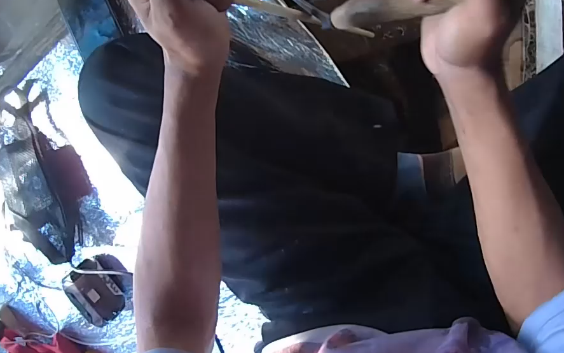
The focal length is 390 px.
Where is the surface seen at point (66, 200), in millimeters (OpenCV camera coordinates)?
(-360, 40, 578)

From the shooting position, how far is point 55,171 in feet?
1.864

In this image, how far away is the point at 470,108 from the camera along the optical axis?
0.237m

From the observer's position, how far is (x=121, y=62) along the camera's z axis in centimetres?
34.9

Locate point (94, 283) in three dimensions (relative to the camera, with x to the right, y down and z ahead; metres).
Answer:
(-0.310, 0.172, 0.570)

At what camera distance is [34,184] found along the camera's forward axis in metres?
0.536

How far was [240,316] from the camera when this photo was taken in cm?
58.1

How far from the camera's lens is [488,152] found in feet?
0.806

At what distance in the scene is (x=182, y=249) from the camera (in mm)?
291

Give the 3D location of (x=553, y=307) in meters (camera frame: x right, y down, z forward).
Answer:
(0.215, 0.109, 0.247)

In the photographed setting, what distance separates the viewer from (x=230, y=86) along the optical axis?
1.486 ft

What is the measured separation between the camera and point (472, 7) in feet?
0.564
